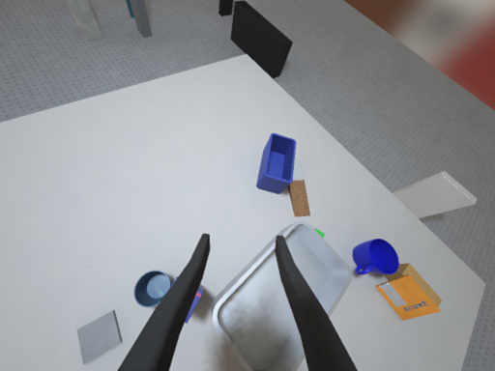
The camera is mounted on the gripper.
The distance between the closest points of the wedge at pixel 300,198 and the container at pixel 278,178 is 1.4cm.
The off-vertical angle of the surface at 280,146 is 0 deg.
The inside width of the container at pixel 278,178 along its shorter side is 7.3cm.
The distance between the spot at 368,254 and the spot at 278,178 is 31.4cm.
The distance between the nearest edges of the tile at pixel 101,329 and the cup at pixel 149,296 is 6.1cm.
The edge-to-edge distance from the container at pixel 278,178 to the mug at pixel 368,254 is 27.1cm.
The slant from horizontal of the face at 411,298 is 54 deg.
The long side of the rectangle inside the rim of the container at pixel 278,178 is 15.1cm.
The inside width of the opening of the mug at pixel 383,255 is 8.9cm.
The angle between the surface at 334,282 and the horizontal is 90 deg.
